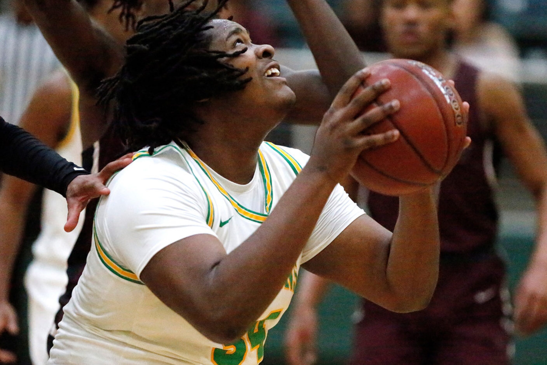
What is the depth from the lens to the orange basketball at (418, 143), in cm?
479.7
